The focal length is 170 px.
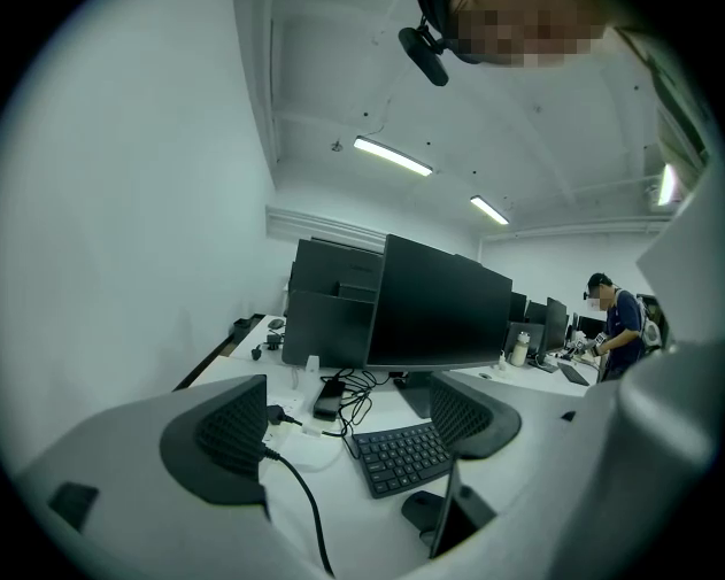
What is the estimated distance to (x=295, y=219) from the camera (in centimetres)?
305.5

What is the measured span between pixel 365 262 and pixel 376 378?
455 millimetres

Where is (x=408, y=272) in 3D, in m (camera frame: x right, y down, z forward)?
(0.109, -0.041, 0.402)

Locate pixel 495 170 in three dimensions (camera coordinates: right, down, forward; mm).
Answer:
(2445, -2189, 2363)

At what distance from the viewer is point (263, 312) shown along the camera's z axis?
3.254 meters

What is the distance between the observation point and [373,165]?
9.859 ft

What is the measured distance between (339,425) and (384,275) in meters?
0.352

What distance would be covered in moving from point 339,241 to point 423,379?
356.2cm

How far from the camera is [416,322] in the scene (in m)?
0.413

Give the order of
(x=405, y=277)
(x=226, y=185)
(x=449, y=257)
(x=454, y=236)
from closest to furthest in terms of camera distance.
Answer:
(x=405, y=277) → (x=449, y=257) → (x=226, y=185) → (x=454, y=236)

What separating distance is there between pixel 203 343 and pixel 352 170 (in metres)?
3.805

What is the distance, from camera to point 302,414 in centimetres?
32.7

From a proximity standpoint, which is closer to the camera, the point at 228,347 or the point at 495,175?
the point at 228,347

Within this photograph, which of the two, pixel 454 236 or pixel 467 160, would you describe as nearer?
pixel 467 160

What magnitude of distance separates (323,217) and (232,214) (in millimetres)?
1703

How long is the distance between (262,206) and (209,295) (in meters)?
1.808

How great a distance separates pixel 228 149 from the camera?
98.6 cm

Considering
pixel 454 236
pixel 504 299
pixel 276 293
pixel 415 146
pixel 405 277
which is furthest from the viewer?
pixel 454 236

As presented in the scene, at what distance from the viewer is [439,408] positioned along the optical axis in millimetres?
77

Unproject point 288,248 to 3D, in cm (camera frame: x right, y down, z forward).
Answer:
(-148.4, -84.1, 330.5)

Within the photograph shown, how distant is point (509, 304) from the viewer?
0.537 m

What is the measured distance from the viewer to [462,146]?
2.118m

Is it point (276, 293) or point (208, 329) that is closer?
point (208, 329)
